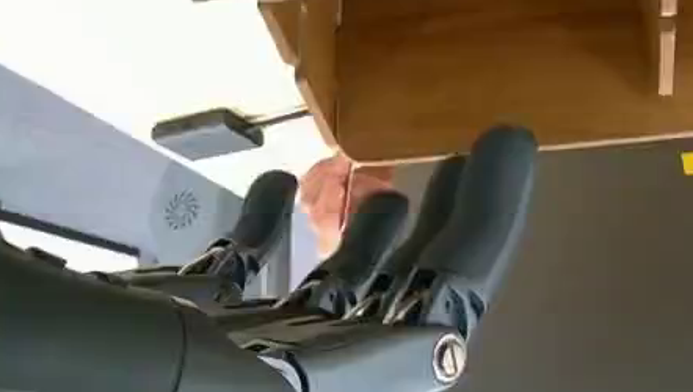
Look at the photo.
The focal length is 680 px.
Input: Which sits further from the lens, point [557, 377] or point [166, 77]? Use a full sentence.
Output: Of point [166, 77] and point [557, 377], the one farther from the camera is point [166, 77].
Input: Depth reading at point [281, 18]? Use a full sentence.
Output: The distance from the camera to point [281, 18] is 18.2cm.
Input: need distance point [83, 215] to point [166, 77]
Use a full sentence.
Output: distance from point [83, 215] to point [166, 77] is roughly 297.8cm
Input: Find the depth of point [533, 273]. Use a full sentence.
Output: The camera sees point [533, 273] at a depth of 29.9cm.
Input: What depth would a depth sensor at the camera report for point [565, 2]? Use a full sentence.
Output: Measured from the camera, point [565, 2] is 20.2cm away.
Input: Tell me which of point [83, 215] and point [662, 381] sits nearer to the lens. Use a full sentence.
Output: Between point [83, 215] and point [662, 381], the lens is nearest to point [662, 381].
